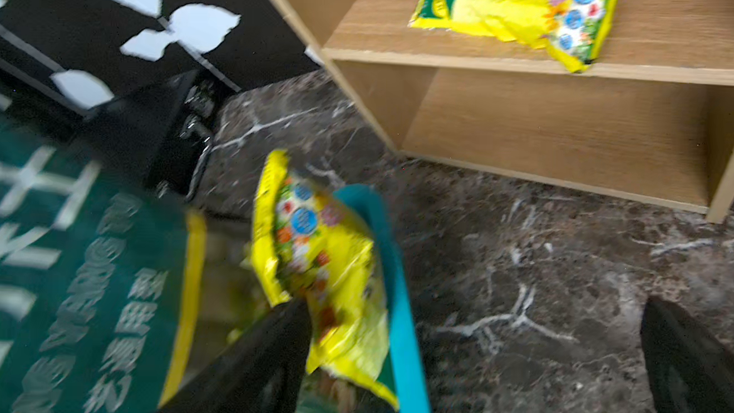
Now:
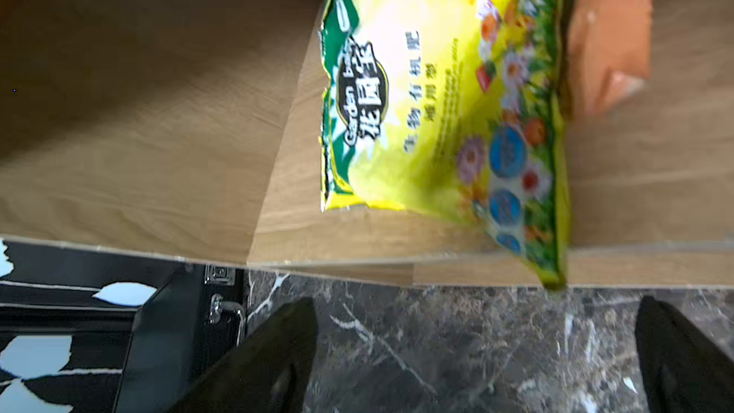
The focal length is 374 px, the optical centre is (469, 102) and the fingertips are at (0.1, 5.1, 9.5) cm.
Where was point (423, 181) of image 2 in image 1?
[522, 2]
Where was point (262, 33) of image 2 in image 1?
out of view
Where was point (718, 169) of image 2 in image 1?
[679, 41]
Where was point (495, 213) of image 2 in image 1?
[568, 21]
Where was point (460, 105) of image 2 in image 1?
out of view
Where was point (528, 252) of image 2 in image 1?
[575, 49]
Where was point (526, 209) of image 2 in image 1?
[585, 23]
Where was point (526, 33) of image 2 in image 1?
out of view
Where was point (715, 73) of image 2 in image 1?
[691, 7]
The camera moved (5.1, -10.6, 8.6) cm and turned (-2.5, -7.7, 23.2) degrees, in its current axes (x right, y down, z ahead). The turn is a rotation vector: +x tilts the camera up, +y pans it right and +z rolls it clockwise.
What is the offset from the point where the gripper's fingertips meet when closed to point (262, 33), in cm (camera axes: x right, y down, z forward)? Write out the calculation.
In image 1: out of view, so can't triangulate
Estimated depth ≈ 27.6 cm
Right of the camera ≈ -15.3 cm
Down from the camera ≈ -4.8 cm
From the fingertips = (right, down, depth) - fingertips = (-15.3, -4.8, 27.6) - (0.1, 5.1, 9.5) = (-15.4, -9.9, 18.1) cm
If I closed now, would that point be between the fingertips? no
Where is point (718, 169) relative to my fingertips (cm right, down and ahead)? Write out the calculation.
In image 1: (679, 41)
Lens distortion: small
Corrected for the turn = (679, 41) rotated by (2.5, 7.7, -23.2) degrees = (703, -78)
Shift in y = -78 - 169 = -247 px
Pixels from centre = -78 - 102 = -180 px
Depth = (focal length * move down - pixels from centre * move ahead) / shift = (374 * (-10.6) - (-180) * 8.6) / (-247) = (-3964.4 - (-1548)) / (-247) = -2416.4 / (-247) = 9.8 cm
Right of the camera = (x - centre x) * depth / focal length = (718 - 469) * 9.8 / 374 = 6.5 cm
Down from the camera = (y - centre y) * depth / focal length = (169 - 102) * 9.8 / 374 = 1.8 cm
From the fingertips = (right, down, depth) - fingertips = (6.5, 1.8, 9.8) - (0.1, 5.1, 9.5) = (6.4, -3.3, 0.3) cm
If I closed now, would that point be between the fingertips? no
